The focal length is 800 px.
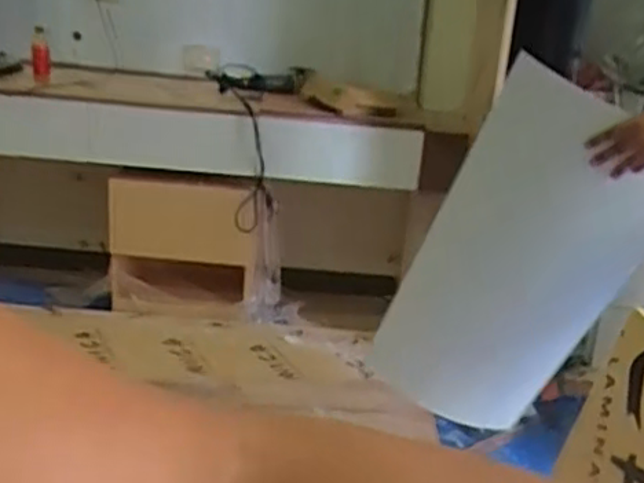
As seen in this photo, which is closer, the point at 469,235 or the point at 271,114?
the point at 469,235

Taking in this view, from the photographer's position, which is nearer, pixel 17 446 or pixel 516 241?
pixel 17 446

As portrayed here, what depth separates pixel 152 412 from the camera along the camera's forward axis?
0.23 meters

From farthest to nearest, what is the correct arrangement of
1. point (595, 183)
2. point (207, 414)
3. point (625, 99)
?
point (625, 99)
point (595, 183)
point (207, 414)

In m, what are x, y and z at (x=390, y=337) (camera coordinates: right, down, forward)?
(0.147, 0.208, 1.717)

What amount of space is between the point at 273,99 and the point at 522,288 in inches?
56.82

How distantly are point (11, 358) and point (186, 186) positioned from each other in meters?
2.58

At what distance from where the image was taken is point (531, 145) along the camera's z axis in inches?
54.52

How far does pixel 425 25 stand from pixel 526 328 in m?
1.36

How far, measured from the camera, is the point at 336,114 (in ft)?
8.91

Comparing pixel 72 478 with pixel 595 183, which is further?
pixel 595 183

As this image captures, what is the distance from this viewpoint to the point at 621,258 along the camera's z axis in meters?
1.43

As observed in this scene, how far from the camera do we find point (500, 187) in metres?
1.42

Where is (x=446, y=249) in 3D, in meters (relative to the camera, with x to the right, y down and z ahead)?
(0.239, 0.016, 1.529)

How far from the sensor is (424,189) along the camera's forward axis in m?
2.79

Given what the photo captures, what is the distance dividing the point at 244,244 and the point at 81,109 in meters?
0.72

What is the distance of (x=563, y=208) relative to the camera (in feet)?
4.45

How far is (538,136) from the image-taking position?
138.6 cm

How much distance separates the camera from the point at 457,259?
1.53 m

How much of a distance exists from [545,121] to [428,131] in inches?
49.43

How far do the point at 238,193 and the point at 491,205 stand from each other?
154.1 centimetres

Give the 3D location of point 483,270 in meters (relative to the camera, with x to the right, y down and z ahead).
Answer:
(0.305, 0.054, 1.498)

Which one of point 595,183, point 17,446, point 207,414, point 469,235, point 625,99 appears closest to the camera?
point 17,446
